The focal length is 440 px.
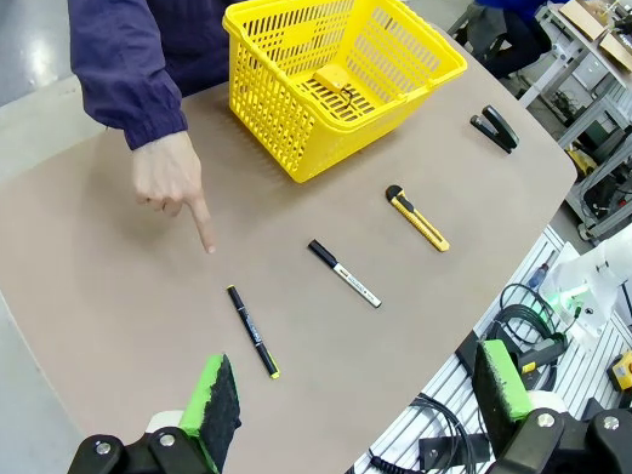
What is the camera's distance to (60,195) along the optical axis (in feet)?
1.78

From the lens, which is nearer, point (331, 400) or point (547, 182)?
point (331, 400)

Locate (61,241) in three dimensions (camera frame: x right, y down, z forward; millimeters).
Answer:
(-339, 6, 517)

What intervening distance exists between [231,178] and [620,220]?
2411 mm

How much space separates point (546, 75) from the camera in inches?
83.11

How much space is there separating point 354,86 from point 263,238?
0.40 m

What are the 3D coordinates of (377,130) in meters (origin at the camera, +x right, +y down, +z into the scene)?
(0.102, -0.177, 0.705)

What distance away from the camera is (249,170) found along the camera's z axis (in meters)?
0.67

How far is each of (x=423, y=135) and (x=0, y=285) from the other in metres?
0.78

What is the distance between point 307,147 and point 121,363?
37.1cm

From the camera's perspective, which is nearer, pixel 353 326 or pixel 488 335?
pixel 353 326

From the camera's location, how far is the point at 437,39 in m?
0.68

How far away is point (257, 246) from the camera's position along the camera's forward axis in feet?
2.02

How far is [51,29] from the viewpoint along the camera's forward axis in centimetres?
174.1

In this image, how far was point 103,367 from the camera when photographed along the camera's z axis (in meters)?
0.47

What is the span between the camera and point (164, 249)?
0.56m

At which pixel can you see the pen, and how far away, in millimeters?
(252, 332), 547 millimeters

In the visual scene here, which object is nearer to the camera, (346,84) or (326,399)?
(326,399)
